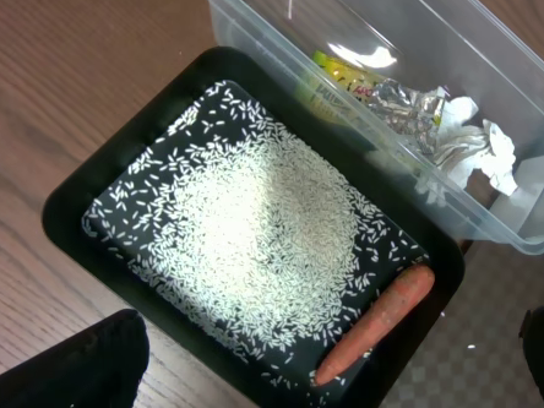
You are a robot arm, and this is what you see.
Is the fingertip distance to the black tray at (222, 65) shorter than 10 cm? nope
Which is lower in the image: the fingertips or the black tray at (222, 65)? the fingertips
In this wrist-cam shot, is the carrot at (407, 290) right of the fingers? yep
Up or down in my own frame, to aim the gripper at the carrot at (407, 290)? down
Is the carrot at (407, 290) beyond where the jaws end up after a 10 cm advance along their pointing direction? yep
